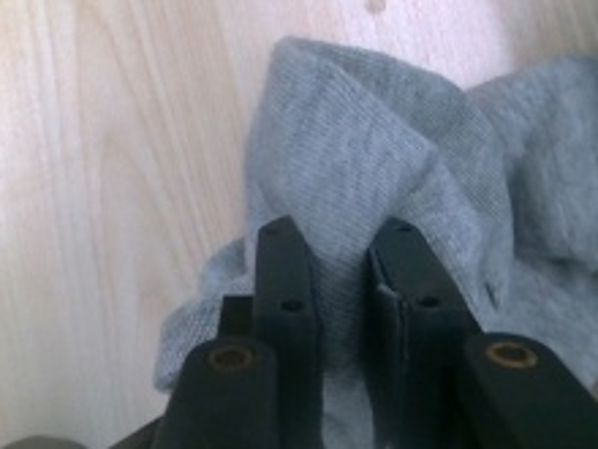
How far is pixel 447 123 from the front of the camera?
0.117 meters

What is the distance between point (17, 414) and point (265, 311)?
12.3 centimetres

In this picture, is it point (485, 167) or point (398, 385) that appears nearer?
point (398, 385)

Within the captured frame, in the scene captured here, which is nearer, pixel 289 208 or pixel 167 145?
pixel 289 208

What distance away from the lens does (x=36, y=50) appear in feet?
0.547

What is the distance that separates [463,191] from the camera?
0.118 metres

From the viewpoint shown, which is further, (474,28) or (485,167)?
(474,28)

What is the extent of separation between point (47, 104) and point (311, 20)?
0.257ft

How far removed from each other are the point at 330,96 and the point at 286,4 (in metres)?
0.068

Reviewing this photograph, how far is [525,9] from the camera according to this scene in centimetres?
15.6

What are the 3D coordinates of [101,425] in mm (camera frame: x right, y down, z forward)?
(-56, 57, 164)

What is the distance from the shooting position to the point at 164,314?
0.534 ft

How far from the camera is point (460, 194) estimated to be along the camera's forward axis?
11.5 centimetres

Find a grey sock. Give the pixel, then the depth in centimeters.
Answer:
(468, 191), 11.9 centimeters

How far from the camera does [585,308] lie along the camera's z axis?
125 millimetres

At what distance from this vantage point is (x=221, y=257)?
0.154m

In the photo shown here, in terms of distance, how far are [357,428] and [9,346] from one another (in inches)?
4.31

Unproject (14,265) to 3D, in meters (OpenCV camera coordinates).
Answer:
(-0.082, 0.012, 0.166)
